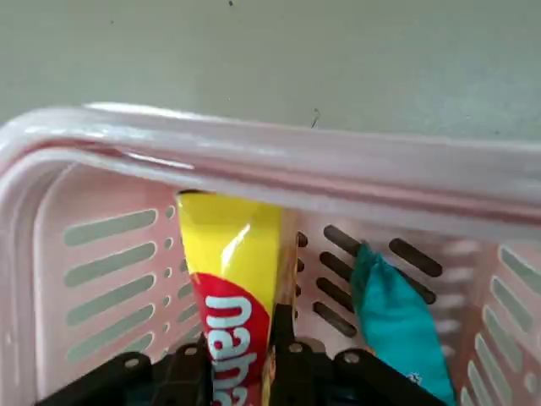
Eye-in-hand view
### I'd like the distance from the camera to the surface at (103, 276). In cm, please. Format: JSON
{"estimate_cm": 13.8}

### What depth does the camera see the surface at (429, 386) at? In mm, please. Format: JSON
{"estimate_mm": 164}

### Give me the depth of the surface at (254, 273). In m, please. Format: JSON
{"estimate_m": 0.101}

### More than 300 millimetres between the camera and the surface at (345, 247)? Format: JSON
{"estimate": false}

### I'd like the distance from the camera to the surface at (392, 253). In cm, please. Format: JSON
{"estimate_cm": 20.1}

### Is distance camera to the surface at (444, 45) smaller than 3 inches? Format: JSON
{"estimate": false}

